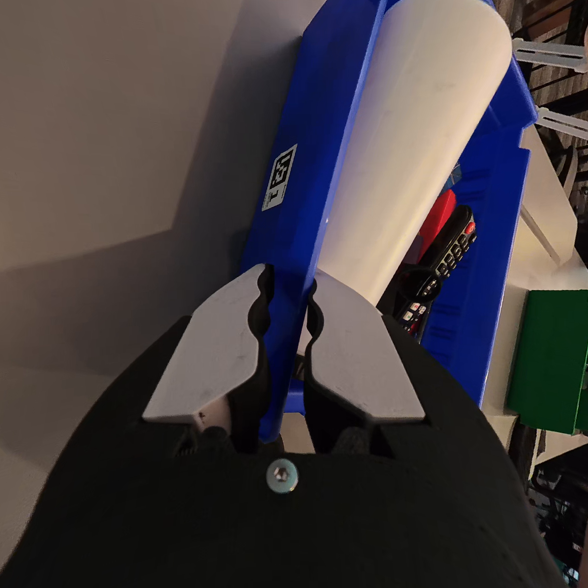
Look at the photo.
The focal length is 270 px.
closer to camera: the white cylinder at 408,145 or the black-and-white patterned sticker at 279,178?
the white cylinder
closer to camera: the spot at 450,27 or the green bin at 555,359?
the spot at 450,27
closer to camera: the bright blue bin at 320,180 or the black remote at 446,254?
the bright blue bin
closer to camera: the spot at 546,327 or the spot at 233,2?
the spot at 233,2
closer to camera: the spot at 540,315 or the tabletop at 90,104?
the tabletop at 90,104
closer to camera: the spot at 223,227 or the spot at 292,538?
the spot at 292,538
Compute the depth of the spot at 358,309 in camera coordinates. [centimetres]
9.8 cm
